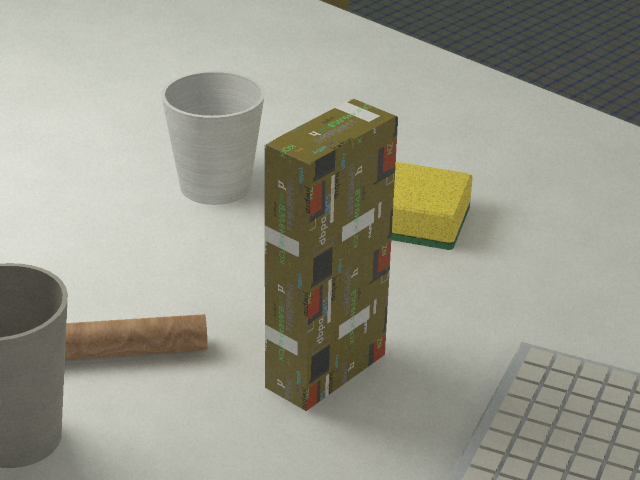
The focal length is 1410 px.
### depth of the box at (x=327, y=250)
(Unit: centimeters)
87.8 cm

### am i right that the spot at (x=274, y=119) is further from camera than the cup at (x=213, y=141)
yep

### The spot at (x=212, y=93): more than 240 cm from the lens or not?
nope

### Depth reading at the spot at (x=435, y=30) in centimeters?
360.0 cm

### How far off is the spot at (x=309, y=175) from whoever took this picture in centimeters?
83.4 cm

